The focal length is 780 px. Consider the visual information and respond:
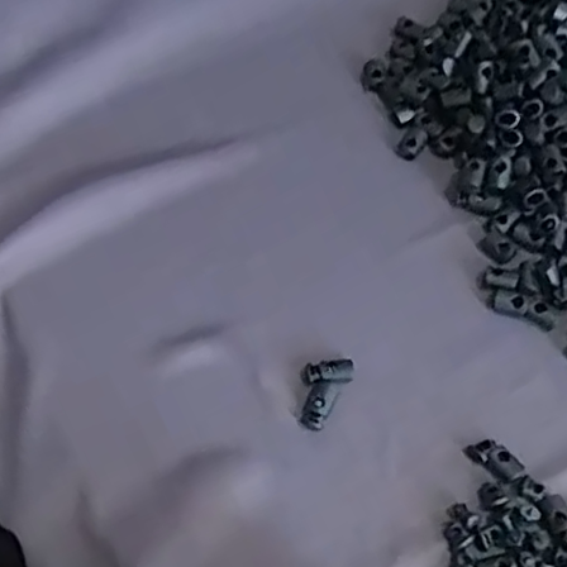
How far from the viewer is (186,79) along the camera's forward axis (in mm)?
427

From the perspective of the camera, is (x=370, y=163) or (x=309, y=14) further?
(x=309, y=14)

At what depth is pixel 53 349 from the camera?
356 mm

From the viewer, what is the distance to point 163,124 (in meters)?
0.414

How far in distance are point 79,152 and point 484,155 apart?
20.0 cm

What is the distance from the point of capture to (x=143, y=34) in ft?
1.434

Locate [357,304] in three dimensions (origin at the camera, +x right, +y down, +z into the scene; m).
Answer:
(0.034, 0.010, 0.362)

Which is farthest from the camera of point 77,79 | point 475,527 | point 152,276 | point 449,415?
point 77,79

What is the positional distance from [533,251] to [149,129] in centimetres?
19.8

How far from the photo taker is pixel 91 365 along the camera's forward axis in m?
0.349

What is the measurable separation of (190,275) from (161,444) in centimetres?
8.4

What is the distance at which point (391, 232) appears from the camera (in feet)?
1.241

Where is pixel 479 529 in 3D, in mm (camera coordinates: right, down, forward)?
(78, 97, 297)

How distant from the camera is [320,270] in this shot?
1.225 feet

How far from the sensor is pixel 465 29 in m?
0.414

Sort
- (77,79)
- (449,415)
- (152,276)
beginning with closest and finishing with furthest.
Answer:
(449,415), (152,276), (77,79)

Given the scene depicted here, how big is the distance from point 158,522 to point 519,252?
0.198m

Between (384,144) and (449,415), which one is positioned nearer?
(449,415)

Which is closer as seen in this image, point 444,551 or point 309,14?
point 444,551

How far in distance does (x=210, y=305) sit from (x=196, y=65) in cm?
13.8

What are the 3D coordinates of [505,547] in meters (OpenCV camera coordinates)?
(0.087, 0.103, 0.293)

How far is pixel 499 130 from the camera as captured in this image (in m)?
0.374

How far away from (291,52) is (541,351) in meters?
0.202
